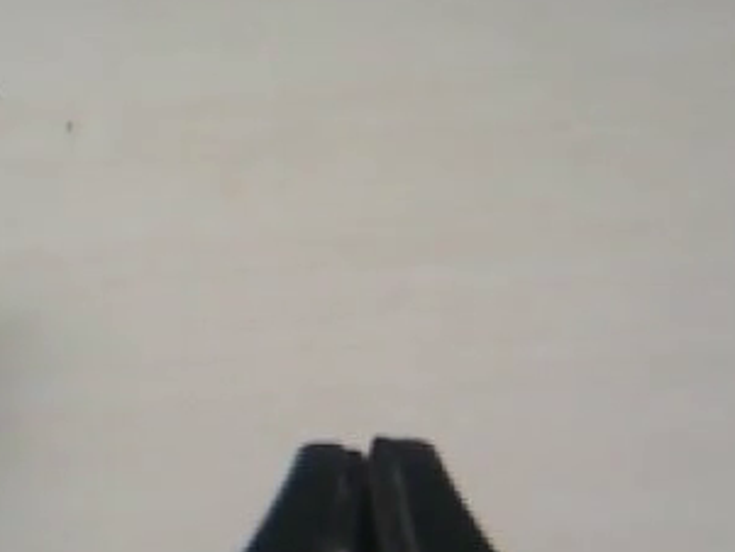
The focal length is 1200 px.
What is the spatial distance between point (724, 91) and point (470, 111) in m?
0.114

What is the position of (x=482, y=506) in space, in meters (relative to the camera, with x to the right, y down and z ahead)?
(0.033, 0.066, 0.351)

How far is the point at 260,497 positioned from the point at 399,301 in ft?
0.319

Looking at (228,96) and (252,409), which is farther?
(228,96)

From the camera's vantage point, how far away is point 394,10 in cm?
60.0

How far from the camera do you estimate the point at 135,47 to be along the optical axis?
0.573 m

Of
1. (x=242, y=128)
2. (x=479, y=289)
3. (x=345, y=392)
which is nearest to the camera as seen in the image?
(x=345, y=392)

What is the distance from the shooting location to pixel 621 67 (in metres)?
0.549

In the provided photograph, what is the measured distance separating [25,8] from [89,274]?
22.9cm

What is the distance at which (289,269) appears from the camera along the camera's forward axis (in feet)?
1.436

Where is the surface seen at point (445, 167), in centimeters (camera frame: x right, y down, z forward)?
(3.2, -4.4, 48.8)

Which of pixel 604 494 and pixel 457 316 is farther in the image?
pixel 457 316

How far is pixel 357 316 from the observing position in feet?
1.367

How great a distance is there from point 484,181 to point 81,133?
175 millimetres

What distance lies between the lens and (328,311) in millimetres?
419

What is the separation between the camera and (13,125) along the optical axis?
0.519 metres

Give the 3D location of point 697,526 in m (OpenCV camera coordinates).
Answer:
(0.093, 0.070, 0.344)

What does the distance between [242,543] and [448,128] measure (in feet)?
0.748

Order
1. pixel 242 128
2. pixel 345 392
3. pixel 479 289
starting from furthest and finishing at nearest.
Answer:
pixel 242 128
pixel 479 289
pixel 345 392

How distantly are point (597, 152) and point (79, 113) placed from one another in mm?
225

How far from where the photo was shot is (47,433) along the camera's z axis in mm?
377

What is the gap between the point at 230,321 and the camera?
0.417 metres

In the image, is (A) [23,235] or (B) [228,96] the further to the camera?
(B) [228,96]
